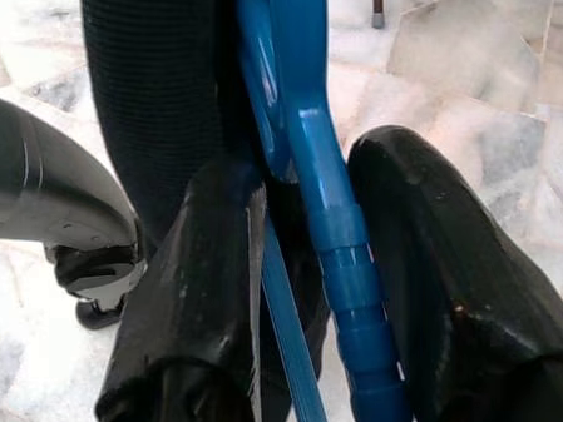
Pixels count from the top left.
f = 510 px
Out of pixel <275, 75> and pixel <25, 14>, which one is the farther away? Pixel <25, 14> is further away.
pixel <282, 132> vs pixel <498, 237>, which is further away The farther one is pixel <282, 132>.
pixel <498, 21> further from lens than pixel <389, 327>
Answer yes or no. yes
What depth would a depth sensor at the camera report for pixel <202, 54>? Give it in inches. Maybe 3.7 inches.
